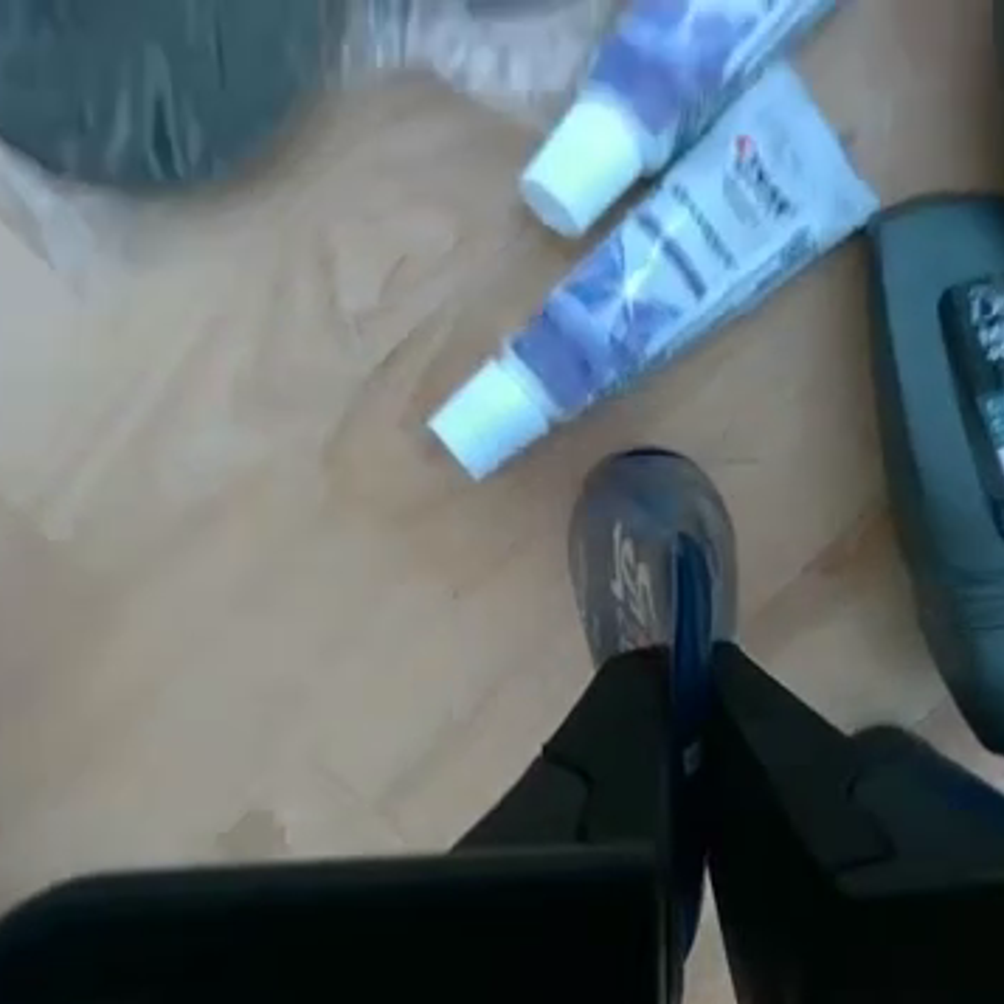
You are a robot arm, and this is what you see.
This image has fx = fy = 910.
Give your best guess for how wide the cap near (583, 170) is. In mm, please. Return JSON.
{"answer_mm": 15}
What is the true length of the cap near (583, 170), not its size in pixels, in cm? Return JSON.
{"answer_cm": 2.4}
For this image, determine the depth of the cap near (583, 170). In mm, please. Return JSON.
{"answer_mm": 160}
